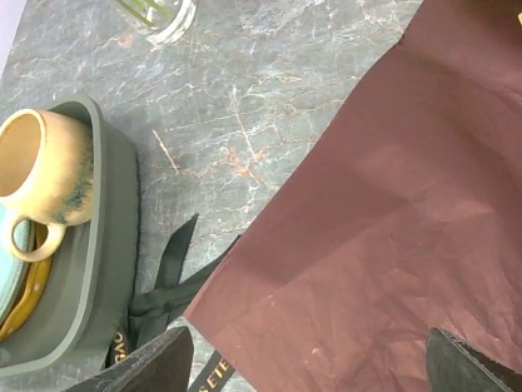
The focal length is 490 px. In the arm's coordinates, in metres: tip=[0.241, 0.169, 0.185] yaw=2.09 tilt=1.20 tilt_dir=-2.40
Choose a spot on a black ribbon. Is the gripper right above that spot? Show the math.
Black ribbon: at (150, 312)
Going straight down, the gripper lands at: (453, 372)
Gap right in the picture ≈ -0.255 m
Gap up in the picture ≈ 0.062 m
Picture right, in the arm's axes = (cos(yaw), sin(yaw)) = (cos(2.09), sin(2.09)) = (-0.496, 0.868)
Picture up, in the arm's axes = (-sin(yaw), cos(yaw)) = (-0.868, -0.496)
Move = gap right × picture right + gap up × picture up = -0.255 × (-0.496, 0.868) + 0.062 × (-0.868, -0.496) = (0.073, -0.252) m
Target = tip + move = (0.241, 0.169) + (0.073, -0.252) = (0.314, -0.083) m
Length of the move = √(0.073² + (-0.252)²) = 0.262 m
Lined up (within 0.02 m)? 0.262 ≥ 0.02, so no
